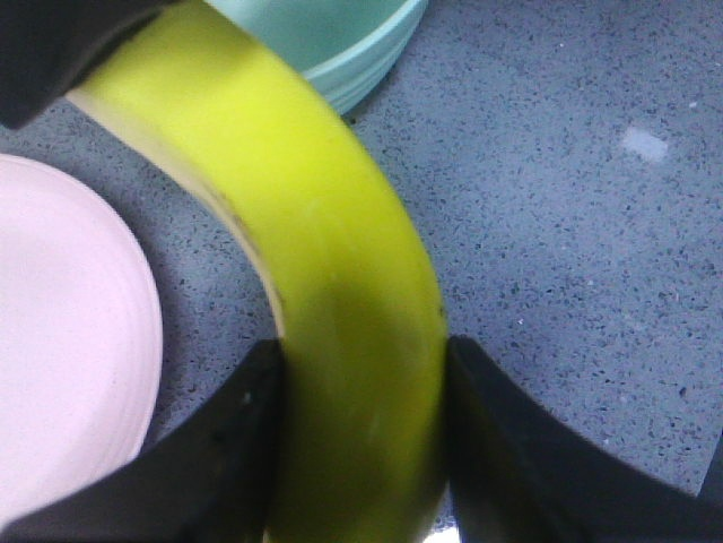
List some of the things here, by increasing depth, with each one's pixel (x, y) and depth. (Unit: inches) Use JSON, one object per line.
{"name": "mint green bowl", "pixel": [347, 55], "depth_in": 7.6}
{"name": "pink plate", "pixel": [81, 337], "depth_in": 9.7}

